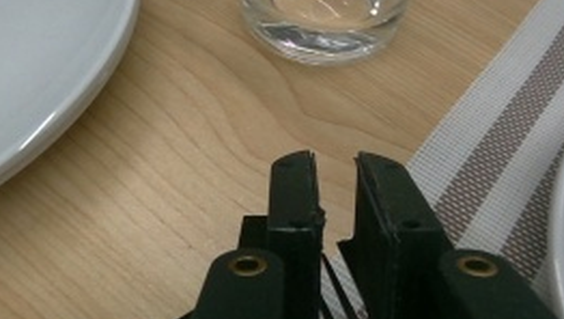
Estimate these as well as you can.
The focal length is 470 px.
**Question:** How far is pixel (304, 261) from where the picture was taken? A rough figure will do. Tell me briefly.
**Answer:** Pixel (304, 261) appears at a camera distance of 77 mm.

**Question:** how much further is pixel (414, 7) than pixel (360, 42) from the cam
A rough figure will do. Tell me briefly.
**Answer:** The depth of pixel (414, 7) exceeds that of pixel (360, 42) by 27 mm.

**Question:** What's the range from the camera to pixel (22, 214)? A rough figure will do. Tell me briefly.
**Answer:** Pixel (22, 214) has a depth from the camera of 137 mm.

**Question:** Distance of pixel (48, 87) from the lens? A rough figure will do. Tell me briefly.
**Answer:** From where the picture was taken, pixel (48, 87) is about 138 mm away.

**Question:** Depth reading at pixel (149, 311)? A rough figure will do. Tell me briefly.
**Answer:** Pixel (149, 311) is at a depth of 123 mm.

